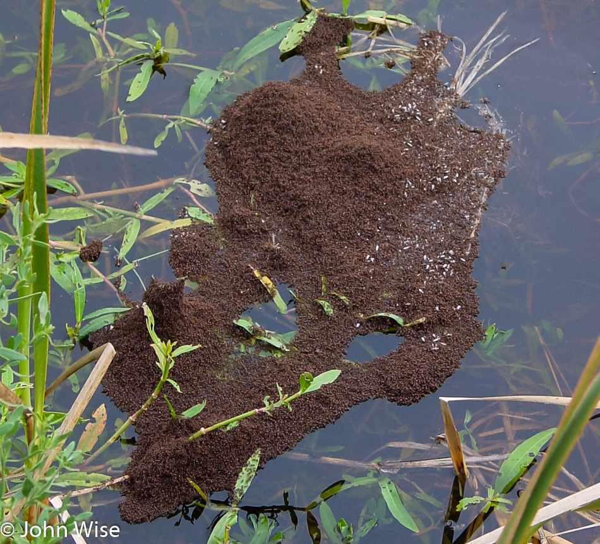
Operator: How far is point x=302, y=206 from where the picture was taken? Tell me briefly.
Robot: I'd estimate 66.3 centimeters.
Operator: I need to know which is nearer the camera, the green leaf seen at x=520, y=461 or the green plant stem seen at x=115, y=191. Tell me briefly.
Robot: The green leaf is nearer the lens.
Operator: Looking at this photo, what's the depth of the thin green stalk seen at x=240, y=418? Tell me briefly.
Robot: About 55.0 centimeters.
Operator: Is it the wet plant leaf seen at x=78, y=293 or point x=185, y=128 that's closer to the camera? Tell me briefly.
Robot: The wet plant leaf seen at x=78, y=293, it seems.
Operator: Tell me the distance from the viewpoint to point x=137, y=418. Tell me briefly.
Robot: The camera is 57.9 centimeters from point x=137, y=418.
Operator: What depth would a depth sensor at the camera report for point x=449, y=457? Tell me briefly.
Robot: About 58.4 centimeters from the camera.
